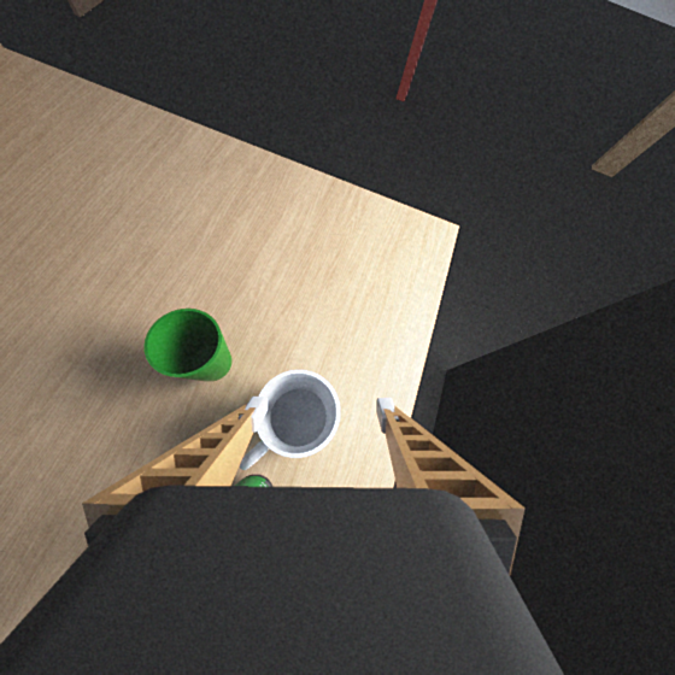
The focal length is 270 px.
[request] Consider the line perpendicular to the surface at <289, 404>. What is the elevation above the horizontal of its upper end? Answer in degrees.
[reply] 90
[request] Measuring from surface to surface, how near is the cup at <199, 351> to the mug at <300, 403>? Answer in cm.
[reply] 6.1
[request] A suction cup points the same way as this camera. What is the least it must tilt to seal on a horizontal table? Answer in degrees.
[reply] 20
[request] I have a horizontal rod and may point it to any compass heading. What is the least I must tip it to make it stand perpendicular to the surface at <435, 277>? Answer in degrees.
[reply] 90
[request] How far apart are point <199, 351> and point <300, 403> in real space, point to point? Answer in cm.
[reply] 15.1
